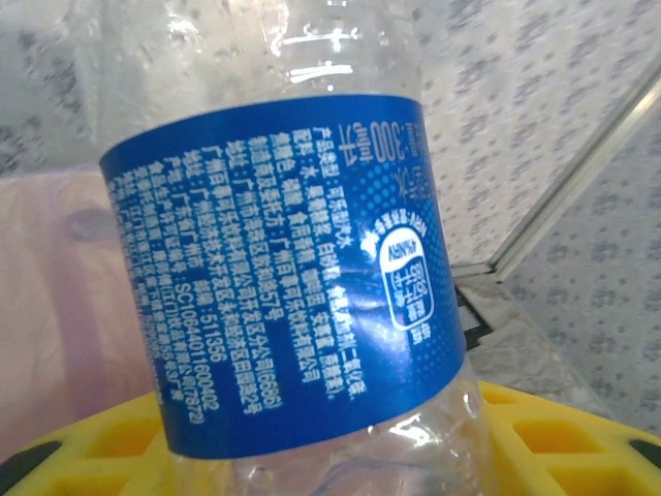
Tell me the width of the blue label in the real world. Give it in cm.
The physical width of the blue label comes out to 5.3 cm.

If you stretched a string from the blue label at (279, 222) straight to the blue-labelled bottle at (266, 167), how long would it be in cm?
The blue-labelled bottle at (266, 167) lies at a distance from the blue label at (279, 222) of about 0.8 cm.

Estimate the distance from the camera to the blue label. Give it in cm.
Relative to the camera, the blue label sits at a depth of 5.6 cm.

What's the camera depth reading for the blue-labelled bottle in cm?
The blue-labelled bottle is at a depth of 5.6 cm.

